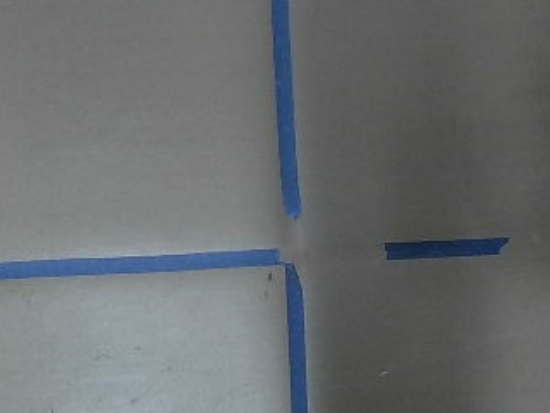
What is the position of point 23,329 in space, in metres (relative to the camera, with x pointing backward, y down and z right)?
(-0.482, 0.074, -0.151)

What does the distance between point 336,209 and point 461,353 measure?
117mm

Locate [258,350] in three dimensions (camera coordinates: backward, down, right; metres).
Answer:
(-0.478, 0.087, -0.010)

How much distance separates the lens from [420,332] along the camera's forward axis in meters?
0.475

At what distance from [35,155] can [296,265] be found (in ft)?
0.549

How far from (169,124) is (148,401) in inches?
6.58

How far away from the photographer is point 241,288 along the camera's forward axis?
47.8 cm

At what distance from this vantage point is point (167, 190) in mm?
479

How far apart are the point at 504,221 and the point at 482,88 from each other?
0.080 m

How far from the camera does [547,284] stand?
47.3 centimetres

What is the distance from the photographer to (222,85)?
1.568ft

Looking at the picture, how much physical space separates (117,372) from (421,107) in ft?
0.794

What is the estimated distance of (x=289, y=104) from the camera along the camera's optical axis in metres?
0.477

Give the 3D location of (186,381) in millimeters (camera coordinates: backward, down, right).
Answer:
(-479, 106, -54)

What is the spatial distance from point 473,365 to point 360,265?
3.66 inches

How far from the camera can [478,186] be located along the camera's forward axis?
1.554 ft

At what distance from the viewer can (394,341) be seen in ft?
1.560

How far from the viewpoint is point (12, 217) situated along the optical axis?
0.482 m
